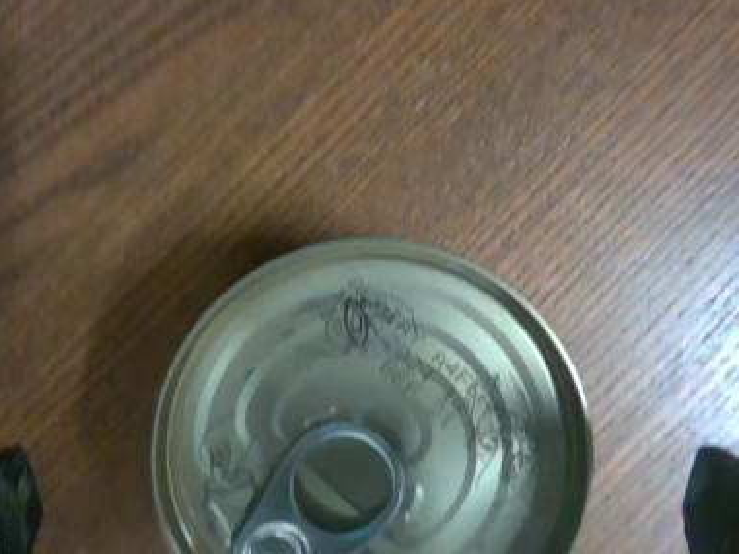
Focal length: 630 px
Projected onto the approach axis, the distance from the fingertips to the round tin can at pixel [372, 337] comes to 22 millimetres.
The alignment correction needed for the round tin can in the gripper frame is 2 millimetres right and 11 millimetres up.
